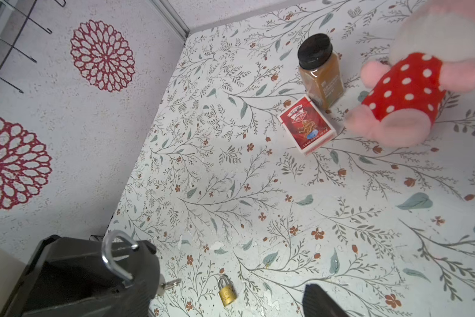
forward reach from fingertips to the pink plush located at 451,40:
19.4 cm
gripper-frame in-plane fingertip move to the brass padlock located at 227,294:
0.4 cm right; 23.1 cm down
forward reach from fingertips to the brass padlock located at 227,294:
16.6 cm
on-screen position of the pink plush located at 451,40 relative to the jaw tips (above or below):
above
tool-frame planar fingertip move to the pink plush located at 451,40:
24.4 cm right; 11.3 cm up
